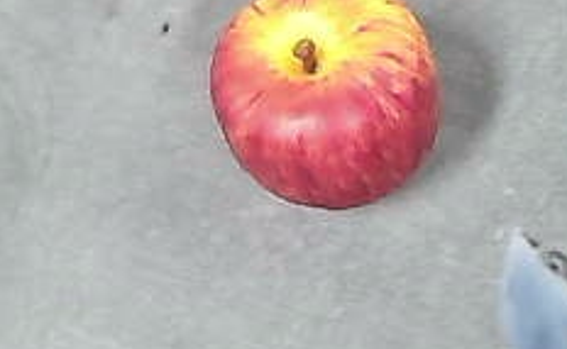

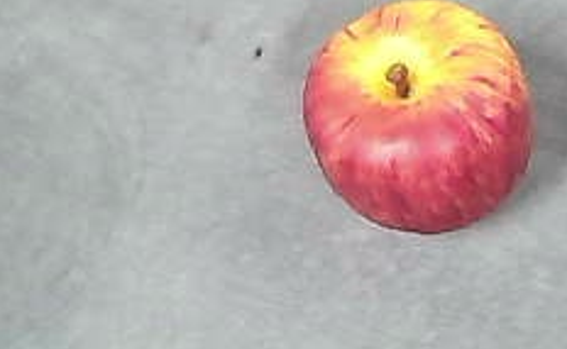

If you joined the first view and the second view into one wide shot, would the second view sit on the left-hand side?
Yes.
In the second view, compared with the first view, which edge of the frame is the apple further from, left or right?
Left.
